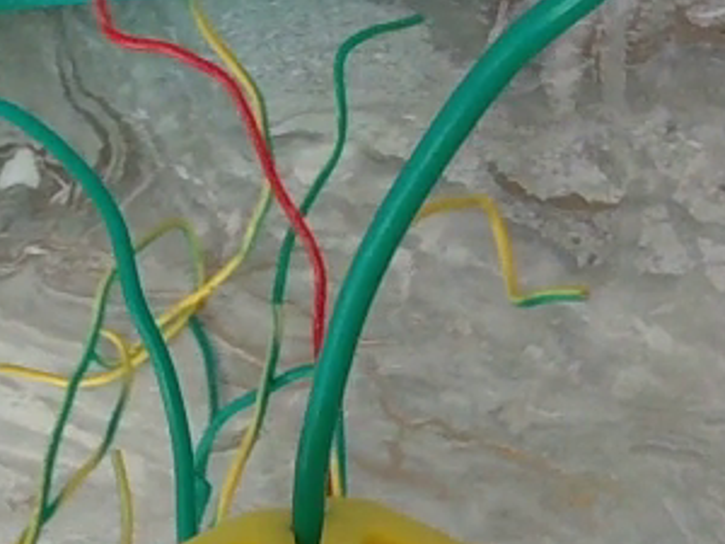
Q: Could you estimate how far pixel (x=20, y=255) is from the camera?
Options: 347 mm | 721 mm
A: 347 mm
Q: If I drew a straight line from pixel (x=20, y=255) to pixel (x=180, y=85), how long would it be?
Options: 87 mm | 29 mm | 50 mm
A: 87 mm
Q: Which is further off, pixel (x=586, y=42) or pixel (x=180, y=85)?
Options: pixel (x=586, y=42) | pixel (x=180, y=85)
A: pixel (x=180, y=85)
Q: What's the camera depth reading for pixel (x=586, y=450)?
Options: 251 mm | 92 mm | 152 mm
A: 251 mm
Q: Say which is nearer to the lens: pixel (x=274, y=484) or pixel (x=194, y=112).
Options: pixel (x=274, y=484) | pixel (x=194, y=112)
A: pixel (x=274, y=484)
